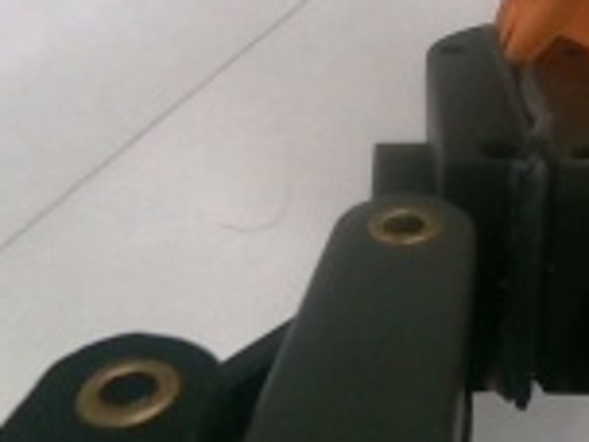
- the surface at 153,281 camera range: 22.6 cm
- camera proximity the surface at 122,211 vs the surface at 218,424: the surface at 218,424
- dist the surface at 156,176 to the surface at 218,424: 17.4 cm
